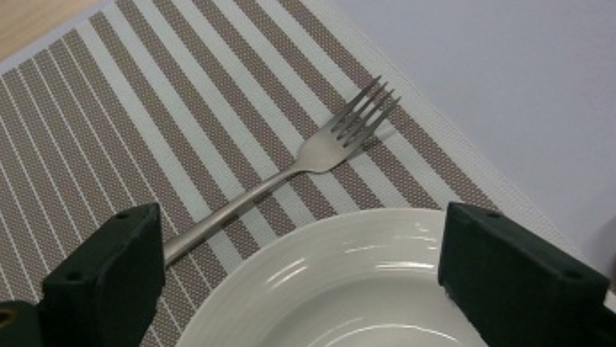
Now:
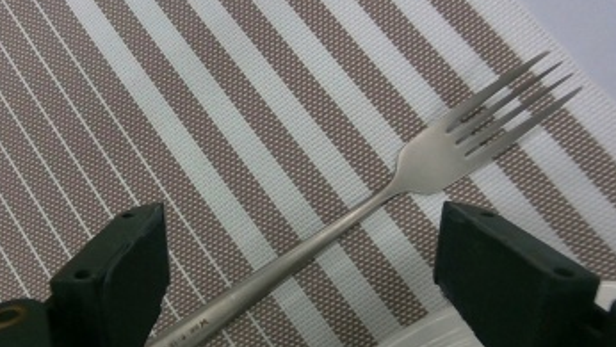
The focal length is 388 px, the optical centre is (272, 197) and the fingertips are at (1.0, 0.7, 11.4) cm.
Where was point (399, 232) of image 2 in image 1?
[299, 199]
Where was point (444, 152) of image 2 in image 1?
[330, 144]
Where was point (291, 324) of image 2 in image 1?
[219, 263]
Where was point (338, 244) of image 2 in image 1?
[255, 206]
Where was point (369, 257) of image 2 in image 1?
[277, 216]
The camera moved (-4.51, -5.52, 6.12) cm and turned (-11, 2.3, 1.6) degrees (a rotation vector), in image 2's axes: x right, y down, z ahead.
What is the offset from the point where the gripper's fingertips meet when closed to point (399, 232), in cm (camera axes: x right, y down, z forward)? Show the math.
Same point in image 1: (299, 199)
Lens distortion: small
Without the rotation = (299, 199) rotated by (11, -2.3, -1.6) degrees = (283, 123)
Parallax in x = 283 - 399 = -116 px
Pixels from centre = 283 - 272 = 11 px
Depth = (focal length * move right - pixels from centre * move ahead) / parallax = (388 * (-4.51) - 11 * 6.12) / (-116) = (-1749.88 - 67.32) / (-116) = -1817.2 / (-116) = 15.7 cm
Right of the camera = (x - centre x) * depth / focal length = (399 - 272) * 15.7 / 388 = 5.1 cm
Down from the camera = (y - centre y) * depth / focal length = (232 - 197) * 15.7 / 388 = 1.4 cm
Offset = (right, down, depth) - fingertips = (5.1, 1.4, 15.7) - (1.0, 0.7, 11.4) = (4.1, 0.7, 4.3) cm
Between the fingers? no
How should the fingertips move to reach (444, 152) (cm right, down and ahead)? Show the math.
Same point in image 1: (330, 144)
Lens distortion: small
Without the rotation = (330, 144) rotated by (11, -2.3, -1.6) degrees = (314, 64)
Parallax in x = 314 - 444 = -130 px
Pixels from centre = 314 - 272 = 42 px
Depth = (focal length * move right - pixels from centre * move ahead) / parallax = (388 * (-4.51) - 42 * 6.12) / (-130) = (-1749.88 - 257.04) / (-130) = -2006.92 / (-130) = 15.4 cm
Right of the camera = (x - centre x) * depth / focal length = (444 - 272) * 15.4 / 388 = 6.8 cm
Down from the camera = (y - centre y) * depth / focal length = (152 - 197) * 15.4 / 388 = -1.8 cm
Offset = (right, down, depth) - fingertips = (6.8, -1.8, 15.4) - (1.0, 0.7, 11.4) = (5.8, -2.5, 4.0) cm
Between the fingers? no
